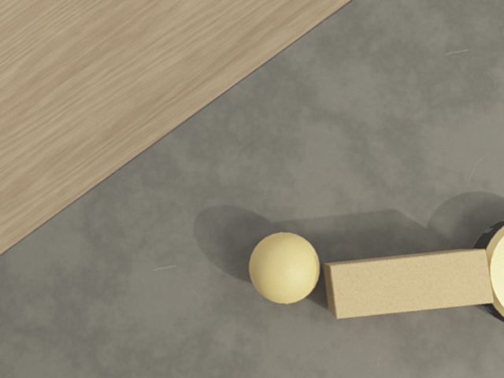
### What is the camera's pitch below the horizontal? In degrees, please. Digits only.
83

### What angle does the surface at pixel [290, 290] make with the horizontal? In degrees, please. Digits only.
40

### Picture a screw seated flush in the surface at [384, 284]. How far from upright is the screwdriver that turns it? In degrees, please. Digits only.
0

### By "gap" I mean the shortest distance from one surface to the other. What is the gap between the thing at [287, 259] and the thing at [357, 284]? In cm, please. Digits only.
0.5

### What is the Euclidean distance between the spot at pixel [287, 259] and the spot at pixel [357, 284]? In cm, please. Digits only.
5.3

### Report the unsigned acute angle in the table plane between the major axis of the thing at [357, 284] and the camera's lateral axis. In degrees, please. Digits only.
6

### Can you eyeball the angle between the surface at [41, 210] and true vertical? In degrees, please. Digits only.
90

